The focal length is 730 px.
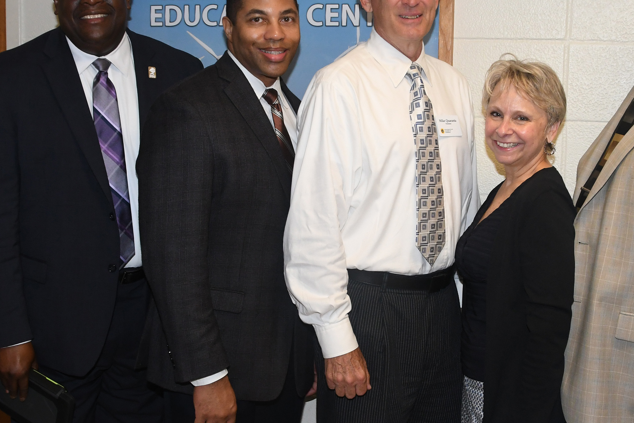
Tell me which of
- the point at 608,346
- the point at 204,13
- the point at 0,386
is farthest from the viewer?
the point at 204,13

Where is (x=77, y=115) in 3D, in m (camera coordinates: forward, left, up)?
(2.21, 0.70, 0.28)

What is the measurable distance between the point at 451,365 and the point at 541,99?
2.64 ft

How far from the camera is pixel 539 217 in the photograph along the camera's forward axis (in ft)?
6.04

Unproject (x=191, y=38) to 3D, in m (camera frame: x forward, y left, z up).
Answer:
(2.73, 0.46, 0.64)

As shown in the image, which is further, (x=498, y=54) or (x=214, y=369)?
(x=498, y=54)

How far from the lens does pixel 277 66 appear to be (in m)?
2.12

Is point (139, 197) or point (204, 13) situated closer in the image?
point (139, 197)

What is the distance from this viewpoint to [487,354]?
1909mm

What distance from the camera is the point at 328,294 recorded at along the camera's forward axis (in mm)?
1918

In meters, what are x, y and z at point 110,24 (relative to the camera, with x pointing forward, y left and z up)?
(2.27, 0.62, 0.57)

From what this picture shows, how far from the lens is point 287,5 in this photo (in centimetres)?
212

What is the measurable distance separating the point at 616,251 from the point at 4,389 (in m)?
1.81

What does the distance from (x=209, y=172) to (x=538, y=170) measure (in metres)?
0.90

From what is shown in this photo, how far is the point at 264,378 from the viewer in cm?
206

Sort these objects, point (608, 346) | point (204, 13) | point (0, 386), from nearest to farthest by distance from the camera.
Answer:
point (608, 346)
point (0, 386)
point (204, 13)

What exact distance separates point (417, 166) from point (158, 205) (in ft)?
2.33

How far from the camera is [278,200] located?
2.07 metres

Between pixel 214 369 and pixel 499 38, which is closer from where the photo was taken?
pixel 214 369

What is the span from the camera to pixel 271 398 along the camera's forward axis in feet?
6.79

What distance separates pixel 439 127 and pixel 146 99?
92 cm

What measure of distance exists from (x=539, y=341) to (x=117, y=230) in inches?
49.4

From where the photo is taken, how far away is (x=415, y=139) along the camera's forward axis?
203cm
